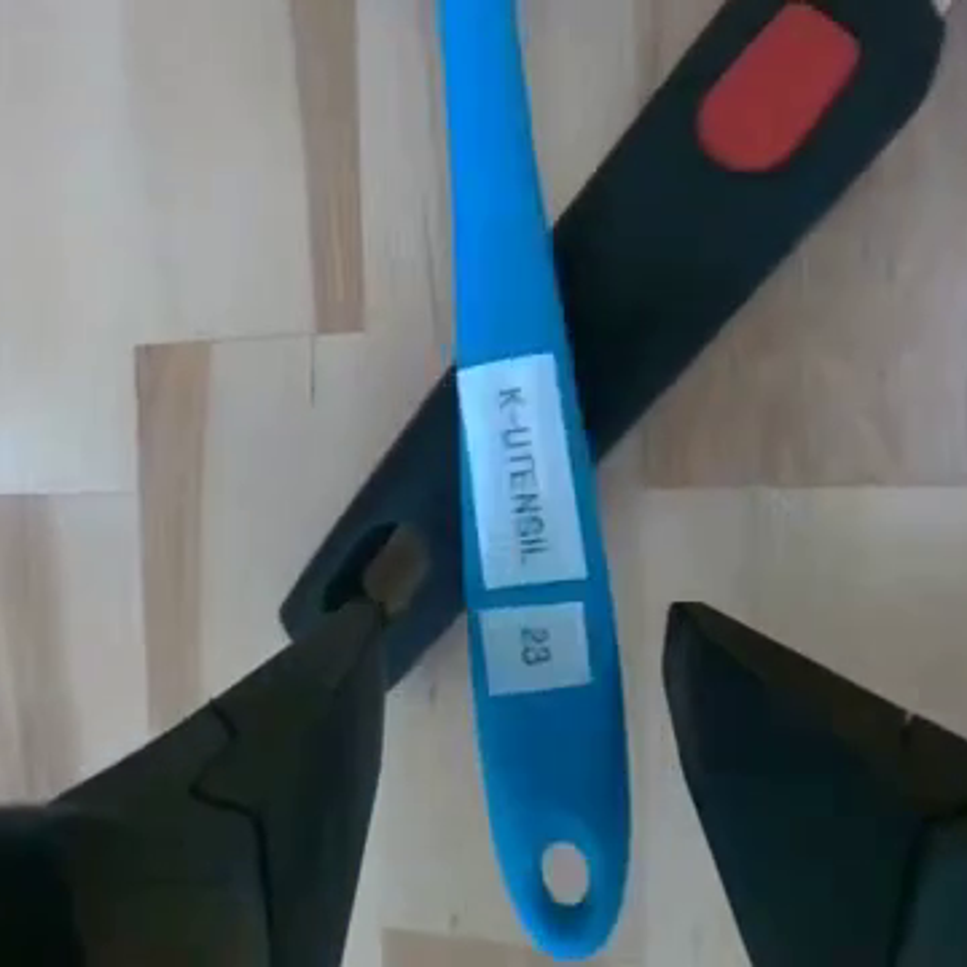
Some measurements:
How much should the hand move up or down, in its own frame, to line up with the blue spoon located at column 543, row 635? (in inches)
0.4 inches up
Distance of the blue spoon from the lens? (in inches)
roughly 3.6 inches
